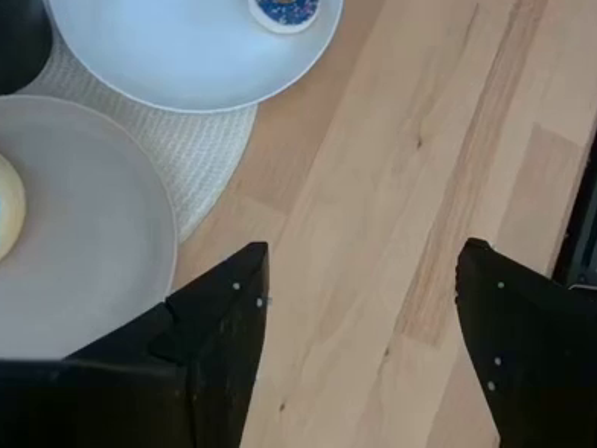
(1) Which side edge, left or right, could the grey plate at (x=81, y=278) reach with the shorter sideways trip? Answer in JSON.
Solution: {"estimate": "left"}
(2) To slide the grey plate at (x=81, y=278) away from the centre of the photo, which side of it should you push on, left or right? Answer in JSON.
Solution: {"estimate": "right"}
